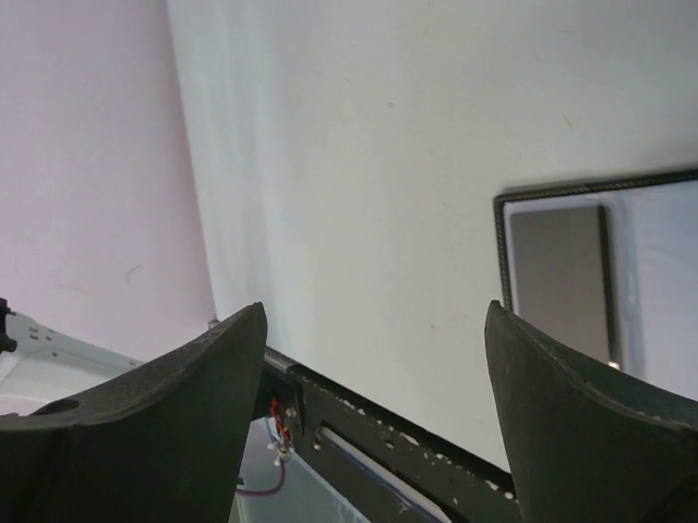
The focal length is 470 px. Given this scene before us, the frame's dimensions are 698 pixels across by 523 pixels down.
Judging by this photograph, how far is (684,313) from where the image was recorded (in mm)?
184

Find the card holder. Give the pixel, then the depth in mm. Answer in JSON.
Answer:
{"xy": [675, 250], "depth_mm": 187}

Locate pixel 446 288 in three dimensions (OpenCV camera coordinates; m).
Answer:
(0.067, 0.018, 0.317)

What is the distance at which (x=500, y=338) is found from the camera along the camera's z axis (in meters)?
0.129

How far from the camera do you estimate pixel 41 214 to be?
777 millimetres

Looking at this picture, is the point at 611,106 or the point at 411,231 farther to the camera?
the point at 411,231

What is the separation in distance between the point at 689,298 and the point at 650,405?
0.475ft

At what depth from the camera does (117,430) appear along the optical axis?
0.215 ft

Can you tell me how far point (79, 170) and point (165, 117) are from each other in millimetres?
169

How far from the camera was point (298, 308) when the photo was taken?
1.791 ft

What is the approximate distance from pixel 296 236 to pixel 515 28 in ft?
1.071

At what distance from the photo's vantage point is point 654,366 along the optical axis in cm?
19.5

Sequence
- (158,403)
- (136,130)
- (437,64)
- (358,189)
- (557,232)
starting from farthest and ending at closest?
1. (136,130)
2. (358,189)
3. (437,64)
4. (557,232)
5. (158,403)

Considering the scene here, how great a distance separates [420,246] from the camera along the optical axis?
0.335 meters

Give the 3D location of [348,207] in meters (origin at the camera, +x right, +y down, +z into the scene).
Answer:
(0.000, -0.047, 0.411)

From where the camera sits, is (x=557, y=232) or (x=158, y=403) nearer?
(x=158, y=403)

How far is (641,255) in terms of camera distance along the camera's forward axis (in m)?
0.198

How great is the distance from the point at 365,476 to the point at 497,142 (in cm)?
34.7
